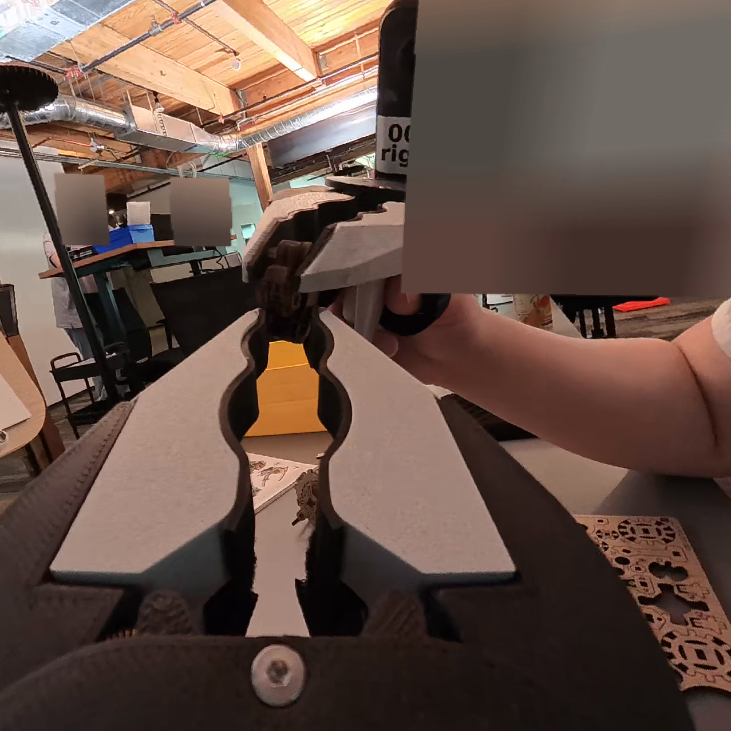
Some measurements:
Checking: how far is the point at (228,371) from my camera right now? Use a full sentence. The distance from the camera to the point at (228,371) is 10.0 centimetres.
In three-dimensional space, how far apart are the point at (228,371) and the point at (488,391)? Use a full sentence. The actual distance between the point at (228,371) and the point at (488,391) is close to 24.9 centimetres.
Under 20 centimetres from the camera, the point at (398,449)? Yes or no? yes
